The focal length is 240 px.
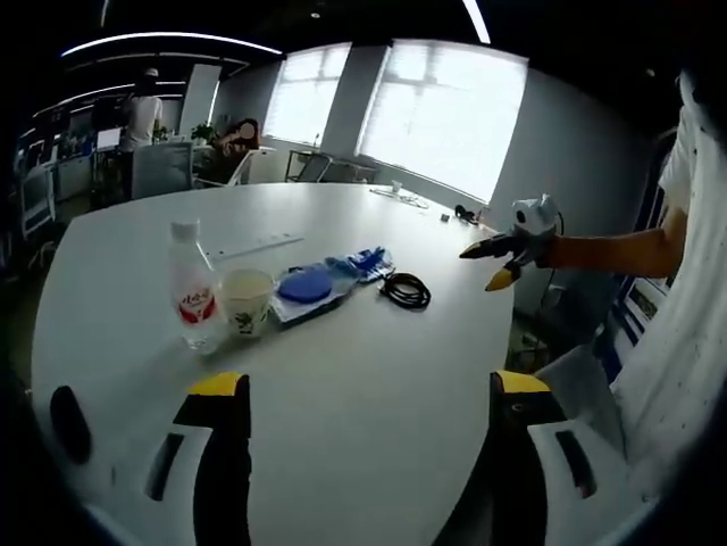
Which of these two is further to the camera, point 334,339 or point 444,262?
point 444,262

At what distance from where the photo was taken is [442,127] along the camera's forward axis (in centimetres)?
216.4

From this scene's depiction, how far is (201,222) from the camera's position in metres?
0.55

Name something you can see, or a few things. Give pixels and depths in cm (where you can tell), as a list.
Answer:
- blue printed pouch [366, 263]
- clear packet [322, 305]
- paper cup [247, 300]: 26.1 cm
- water bottle [193, 287]
- coiled black cable [404, 289]

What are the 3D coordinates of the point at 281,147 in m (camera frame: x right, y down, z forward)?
(-1.476, -2.064, 3.414)

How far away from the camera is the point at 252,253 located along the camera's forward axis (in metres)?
0.49

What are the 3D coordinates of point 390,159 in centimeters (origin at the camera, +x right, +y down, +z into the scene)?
(24.2, -131.7, 261.2)

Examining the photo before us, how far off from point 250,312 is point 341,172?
100.87 inches

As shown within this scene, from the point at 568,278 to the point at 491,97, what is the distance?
1.95 m

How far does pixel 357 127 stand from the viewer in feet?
8.69

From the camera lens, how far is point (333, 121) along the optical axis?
2.79 m

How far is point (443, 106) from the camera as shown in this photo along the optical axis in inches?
81.48

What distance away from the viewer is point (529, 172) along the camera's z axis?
5.728ft

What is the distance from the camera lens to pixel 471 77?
1.77 meters

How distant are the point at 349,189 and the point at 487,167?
1554mm

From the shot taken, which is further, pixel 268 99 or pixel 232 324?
pixel 268 99

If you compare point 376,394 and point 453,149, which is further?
point 453,149

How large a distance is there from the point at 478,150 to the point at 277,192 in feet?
6.75
